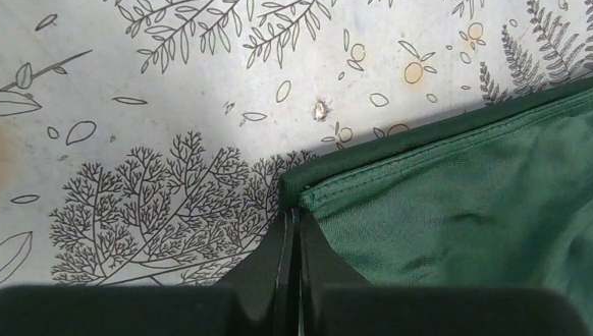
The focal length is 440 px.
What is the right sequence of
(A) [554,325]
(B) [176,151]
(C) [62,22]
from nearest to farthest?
1. (A) [554,325]
2. (C) [62,22]
3. (B) [176,151]

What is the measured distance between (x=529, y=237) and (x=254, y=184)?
0.489ft

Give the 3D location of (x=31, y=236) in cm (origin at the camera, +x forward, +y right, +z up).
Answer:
(11.7, -7.1, -1.8)

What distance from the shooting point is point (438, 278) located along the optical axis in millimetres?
199

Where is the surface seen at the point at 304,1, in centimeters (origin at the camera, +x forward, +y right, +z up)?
(13.4, 0.2, 5.1)

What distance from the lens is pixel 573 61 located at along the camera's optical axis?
0.204m

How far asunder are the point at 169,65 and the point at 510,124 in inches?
5.54

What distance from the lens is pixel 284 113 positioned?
14.2 cm

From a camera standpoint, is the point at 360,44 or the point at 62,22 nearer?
the point at 62,22

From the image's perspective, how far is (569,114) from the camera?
0.200m

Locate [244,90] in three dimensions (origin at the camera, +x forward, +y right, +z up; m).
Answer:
(0.133, -0.016, 0.024)

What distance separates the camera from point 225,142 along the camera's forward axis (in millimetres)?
135

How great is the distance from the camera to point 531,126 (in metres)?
0.192

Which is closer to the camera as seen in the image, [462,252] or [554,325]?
[554,325]

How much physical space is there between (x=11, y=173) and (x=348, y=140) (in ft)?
0.335

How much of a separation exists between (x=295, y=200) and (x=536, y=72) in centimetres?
12.9

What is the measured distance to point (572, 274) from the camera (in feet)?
0.831

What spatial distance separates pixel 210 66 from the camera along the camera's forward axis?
12.6 centimetres

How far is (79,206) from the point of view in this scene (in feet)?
0.397

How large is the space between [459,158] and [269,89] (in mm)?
89

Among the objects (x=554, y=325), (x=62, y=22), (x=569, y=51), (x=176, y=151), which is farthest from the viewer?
(x=569, y=51)

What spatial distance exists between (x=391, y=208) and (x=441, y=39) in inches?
2.65

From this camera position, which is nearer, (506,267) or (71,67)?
(71,67)
